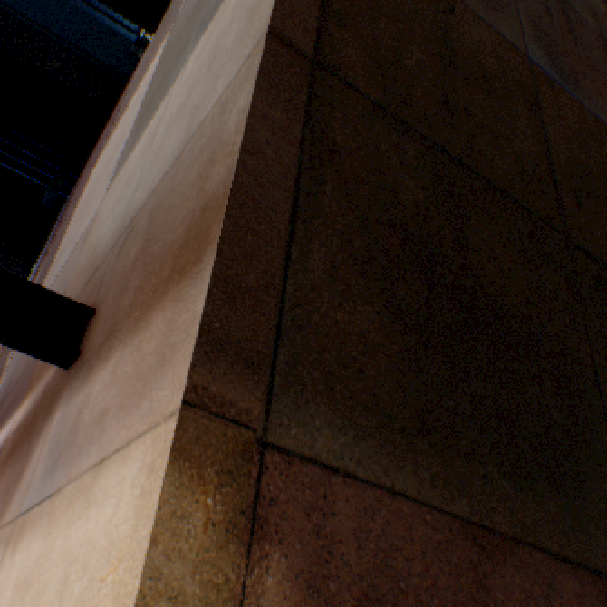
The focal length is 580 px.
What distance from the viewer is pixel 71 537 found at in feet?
4.95

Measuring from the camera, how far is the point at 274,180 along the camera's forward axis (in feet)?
5.81

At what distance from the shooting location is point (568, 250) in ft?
9.29

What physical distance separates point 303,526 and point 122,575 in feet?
1.33

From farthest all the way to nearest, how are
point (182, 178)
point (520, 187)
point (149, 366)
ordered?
point (520, 187) → point (182, 178) → point (149, 366)

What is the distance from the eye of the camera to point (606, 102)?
14.3 feet

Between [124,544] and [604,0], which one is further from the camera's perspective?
[604,0]

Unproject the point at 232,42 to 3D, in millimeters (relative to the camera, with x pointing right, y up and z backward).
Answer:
(-337, 1196, -2659)

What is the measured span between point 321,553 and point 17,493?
71.9 inches

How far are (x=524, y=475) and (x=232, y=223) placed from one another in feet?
3.92

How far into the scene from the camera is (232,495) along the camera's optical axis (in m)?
1.23

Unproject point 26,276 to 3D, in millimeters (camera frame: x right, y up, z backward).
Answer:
(-7257, 702, -14425)

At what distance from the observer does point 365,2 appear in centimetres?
272

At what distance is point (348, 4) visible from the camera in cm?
261

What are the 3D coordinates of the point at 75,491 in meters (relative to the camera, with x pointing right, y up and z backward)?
(-0.69, -0.57, -1.67)

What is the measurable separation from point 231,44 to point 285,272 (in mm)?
1560

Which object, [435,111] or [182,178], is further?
[435,111]

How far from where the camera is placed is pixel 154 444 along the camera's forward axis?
1271 mm

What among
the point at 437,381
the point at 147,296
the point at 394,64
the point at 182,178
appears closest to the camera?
the point at 437,381

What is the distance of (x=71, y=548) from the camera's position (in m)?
1.47

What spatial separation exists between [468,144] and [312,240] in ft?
4.24

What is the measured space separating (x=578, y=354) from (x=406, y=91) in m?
1.30
